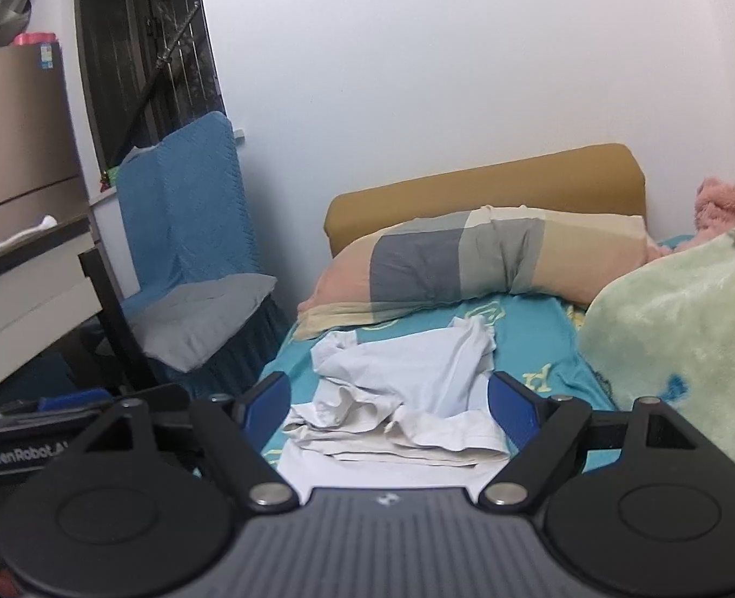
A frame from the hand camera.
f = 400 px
> Can you tell how far the turquoise patterned bedsheet at pixel (x=540, y=337) is from the camera?
around 53.9 centimeters
> Distance between the spot at pixel (x=233, y=84) and the turquoise patterned bedsheet at pixel (x=540, y=337) please
around 116.8 centimeters
> What's the z-distance of the striped pillow at pixel (x=480, y=256) from the camera?
around 66.7 centimeters
> Find the distance between the spot at pixel (x=537, y=4) and the striped pillow at pixel (x=480, y=256).
around 73.1 centimeters
> Has the spot at pixel (x=445, y=267) got more than 30 centimeters of space between it and the camera?
yep
> Along the optical axis, what's the offset from the spot at pixel (x=537, y=4) to the spot at pixel (x=220, y=251)?
around 34.9 centimeters
> Who is nearer to the camera, the spot at pixel (x=628, y=408) or the spot at pixel (x=100, y=306)?
the spot at pixel (x=628, y=408)
> What's the distance from my viewpoint to the spot at pixel (x=280, y=318)?
around 114.7 centimeters
